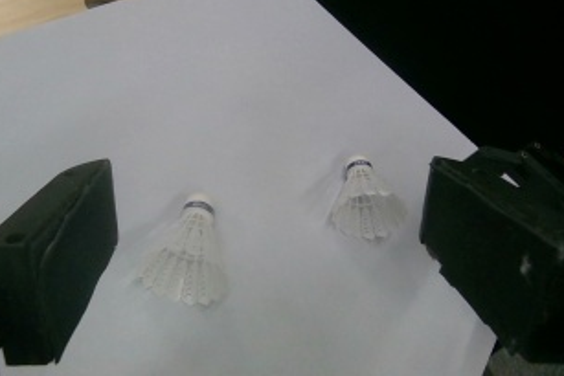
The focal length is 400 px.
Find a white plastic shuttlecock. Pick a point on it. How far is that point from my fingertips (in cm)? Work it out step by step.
Where the fingertips would meet: at (264, 182), depth ~ 11.4 cm
White plastic shuttlecock: at (182, 270), depth ~ 30.2 cm
Ahead = object depth - fingertip depth = 30.2 - 11.4 = 18.8 cm
Right of the fingertips ~ -4.6 cm
Down from the fingertips ~ 7.9 cm
Straight-line distance = sqrt(ahead**2 + right**2 + down**2) = sqrt(18.8**2 + (-4.6)**2 + 7.9**2) = 20.9 cm
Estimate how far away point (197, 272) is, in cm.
30.3
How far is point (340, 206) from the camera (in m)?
0.37
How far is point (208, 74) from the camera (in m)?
0.41
